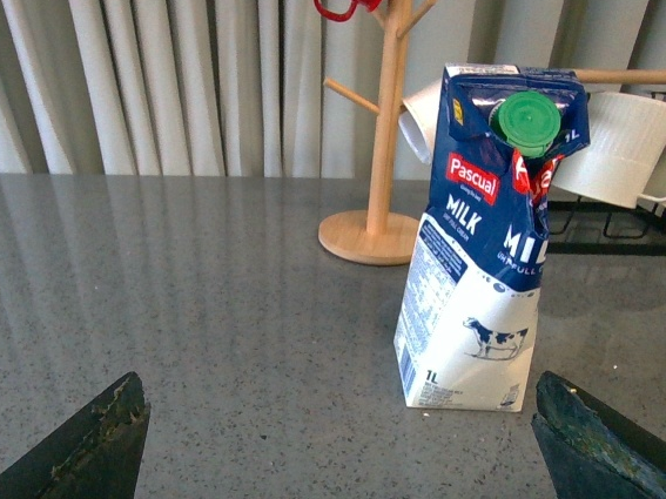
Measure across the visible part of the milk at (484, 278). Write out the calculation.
Real size: about 20.0 cm
Edge pixels: (460, 409), (523, 68)
Apparent size = sqrt((523 - 460)^2 + (409 - 68)^2) = 347 px
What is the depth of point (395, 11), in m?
0.400
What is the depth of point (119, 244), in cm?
51.2
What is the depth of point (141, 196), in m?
0.645
